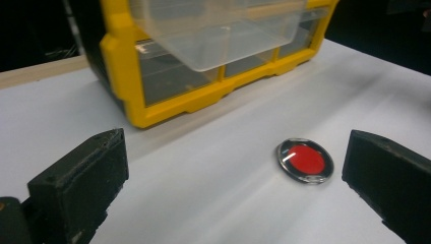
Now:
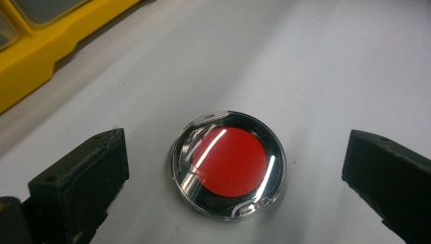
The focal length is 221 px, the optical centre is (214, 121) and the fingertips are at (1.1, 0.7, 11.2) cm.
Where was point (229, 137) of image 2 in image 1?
[307, 150]
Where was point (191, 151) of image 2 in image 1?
[287, 150]
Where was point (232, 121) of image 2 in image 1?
[309, 144]
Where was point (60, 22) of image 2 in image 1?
[232, 78]
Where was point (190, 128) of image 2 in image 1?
[287, 141]
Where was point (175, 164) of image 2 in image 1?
[279, 152]
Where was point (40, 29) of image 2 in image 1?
[224, 79]
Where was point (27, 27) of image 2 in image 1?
[222, 78]
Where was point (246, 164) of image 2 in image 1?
[313, 162]
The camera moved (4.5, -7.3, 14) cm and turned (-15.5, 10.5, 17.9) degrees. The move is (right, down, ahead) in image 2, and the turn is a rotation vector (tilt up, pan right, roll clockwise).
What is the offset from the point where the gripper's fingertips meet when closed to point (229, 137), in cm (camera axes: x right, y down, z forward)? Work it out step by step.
In image 1: (307, 150)
Lens distortion: small
With the camera's turn undone = (307, 150) rotated by (15.5, -10.5, -17.9) degrees = (259, 68)
Shift in y = 68 - 137 = -69 px
Pixels from centre = 68 - 121 = -53 px
Depth = (focal length * move down - pixels from centre * move ahead) / shift = (221 * (-7.3) - (-53) * 14) / (-69) = (-1613.3 - (-742)) / (-69) = -871.3 / (-69) = 12.6 cm
Right of the camera = (x - centre x) * depth / focal length = (229 - 214) * 12.6 / 221 = 0.9 cm
Down from the camera = (y - centre y) * depth / focal length = (137 - 121) * 12.6 / 221 = 0.9 cm
Offset = (right, down, depth) - fingertips = (0.9, 0.9, 12.6) - (1.1, 0.7, 11.2) = (-0.2, 0.2, 1.4) cm
Between the fingers? maybe
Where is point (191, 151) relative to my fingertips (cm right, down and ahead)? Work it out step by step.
In image 1: (287, 150)
Lens distortion: small
With the camera's turn undone = (287, 150) rotated by (15.5, -10.5, -17.9) degrees = (241, 74)
Shift in y = 74 - 151 = -77 px
Pixels from centre = 74 - 121 = -47 px
Depth = (focal length * move down - pixels from centre * move ahead) / shift = (221 * (-7.3) - (-47) * 14) / (-77) = (-1613.3 - (-658)) / (-77) = -955.3 / (-77) = 12.4 cm
Right of the camera = (x - centre x) * depth / focal length = (191 - 214) * 12.4 / 221 = -1.3 cm
Down from the camera = (y - centre y) * depth / focal length = (151 - 121) * 12.4 / 221 = 1.7 cm
Offset = (right, down, depth) - fingertips = (-1.3, 1.7, 12.4) - (1.1, 0.7, 11.2) = (-2.4, 1.0, 1.2) cm
Between the fingers? maybe
